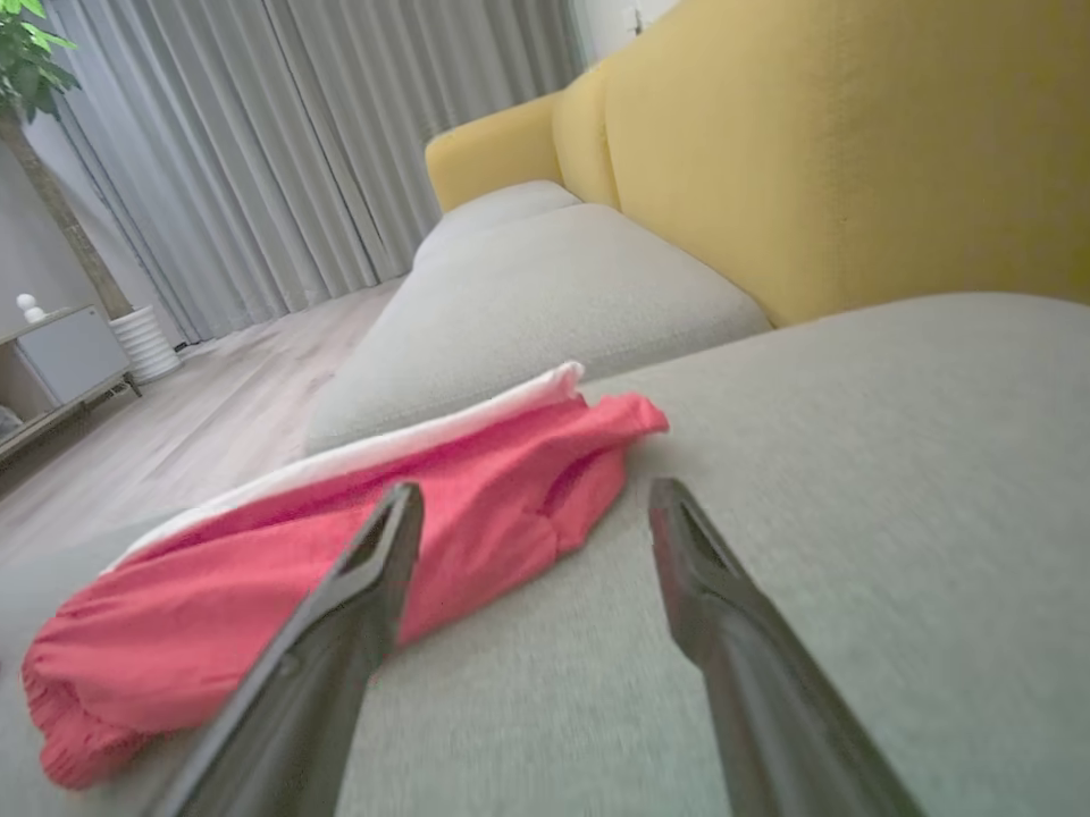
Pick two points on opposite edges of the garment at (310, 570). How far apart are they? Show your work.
Real span: about 30.0 cm
Endpoints: (28, 697), (661, 414)
Span in pixels = sqrt((661 - 28)^2 + (697 - 414)^2) = 693 px
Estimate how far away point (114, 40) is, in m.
2.919
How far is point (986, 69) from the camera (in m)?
0.426
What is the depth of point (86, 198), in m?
3.170
